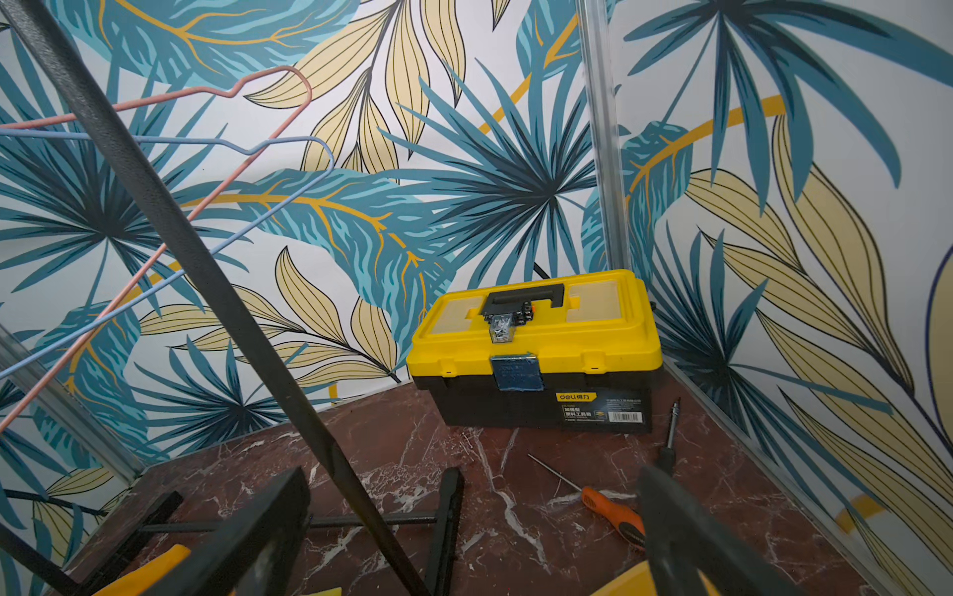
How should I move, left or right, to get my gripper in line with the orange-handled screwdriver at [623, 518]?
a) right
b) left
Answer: a
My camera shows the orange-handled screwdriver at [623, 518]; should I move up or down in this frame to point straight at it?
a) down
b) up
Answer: a
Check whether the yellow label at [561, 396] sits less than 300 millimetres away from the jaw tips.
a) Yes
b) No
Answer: b
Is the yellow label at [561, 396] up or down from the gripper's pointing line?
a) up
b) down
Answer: b
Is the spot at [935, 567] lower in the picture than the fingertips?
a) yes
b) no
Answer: a
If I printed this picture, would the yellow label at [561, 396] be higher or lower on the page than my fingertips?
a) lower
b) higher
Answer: b
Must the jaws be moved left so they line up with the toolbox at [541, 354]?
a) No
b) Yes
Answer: a
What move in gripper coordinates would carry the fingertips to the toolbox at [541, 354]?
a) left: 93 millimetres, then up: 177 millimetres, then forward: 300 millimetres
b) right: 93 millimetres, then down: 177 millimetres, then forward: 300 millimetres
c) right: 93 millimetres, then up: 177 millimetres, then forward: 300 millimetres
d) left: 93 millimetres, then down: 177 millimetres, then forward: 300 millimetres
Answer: b
